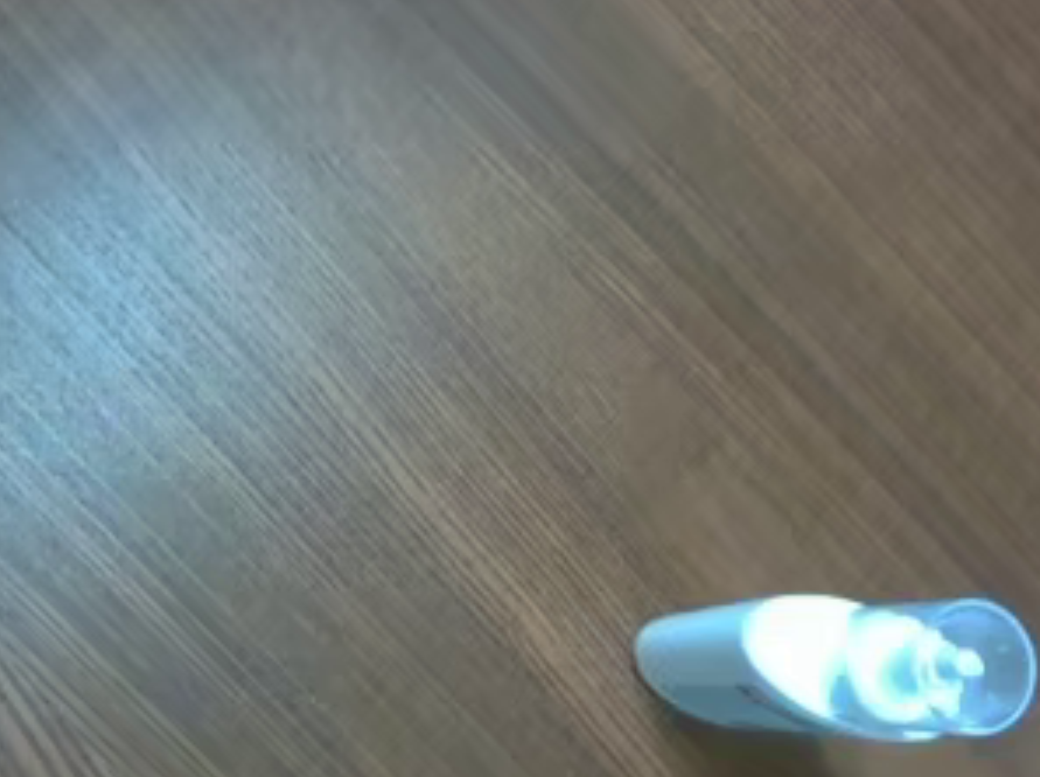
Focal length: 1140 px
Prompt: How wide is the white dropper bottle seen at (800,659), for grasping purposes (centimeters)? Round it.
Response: It's about 3 cm across.

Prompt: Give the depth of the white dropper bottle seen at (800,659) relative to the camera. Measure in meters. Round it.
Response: The camera is 0.28 m from the white dropper bottle seen at (800,659).

